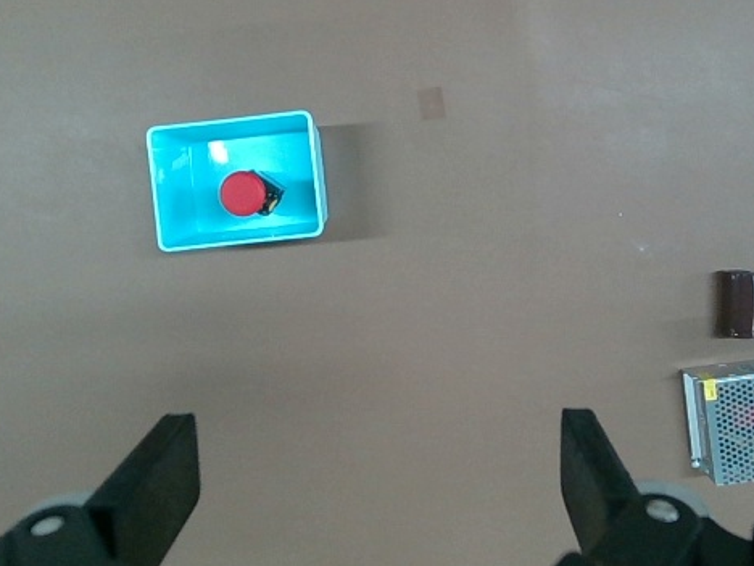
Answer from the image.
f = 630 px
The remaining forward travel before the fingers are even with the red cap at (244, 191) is 36.5 cm.
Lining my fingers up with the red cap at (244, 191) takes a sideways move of 14.0 cm to the left.
